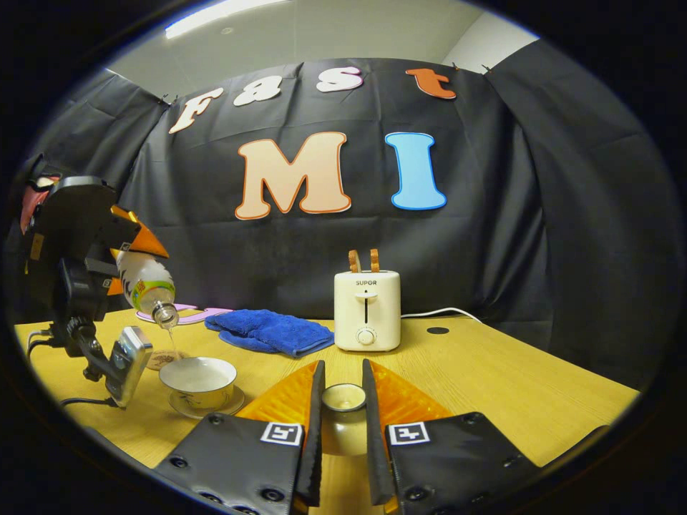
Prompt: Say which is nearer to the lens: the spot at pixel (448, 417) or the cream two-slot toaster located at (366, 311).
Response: The spot at pixel (448, 417)

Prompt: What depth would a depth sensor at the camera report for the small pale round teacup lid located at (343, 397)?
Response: About 0.110 m

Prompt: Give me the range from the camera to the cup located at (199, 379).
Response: About 0.195 m

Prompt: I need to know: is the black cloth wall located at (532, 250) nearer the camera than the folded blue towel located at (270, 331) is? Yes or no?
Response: No

